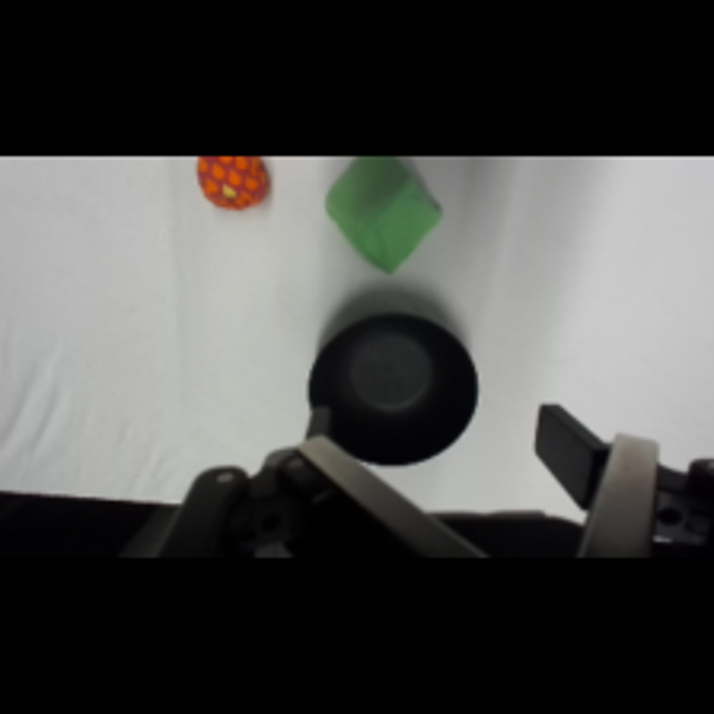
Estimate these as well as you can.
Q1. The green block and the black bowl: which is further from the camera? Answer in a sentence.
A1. Of the green block and the black bowl, the camera is farther from the black bowl.

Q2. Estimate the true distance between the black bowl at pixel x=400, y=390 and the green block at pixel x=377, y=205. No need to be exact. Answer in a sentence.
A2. As the crow flies, the black bowl at pixel x=400, y=390 to the green block at pixel x=377, y=205 is 21 cm.

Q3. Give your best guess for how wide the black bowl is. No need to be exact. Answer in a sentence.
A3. The physical width of the black bowl comes out to 18 cm.

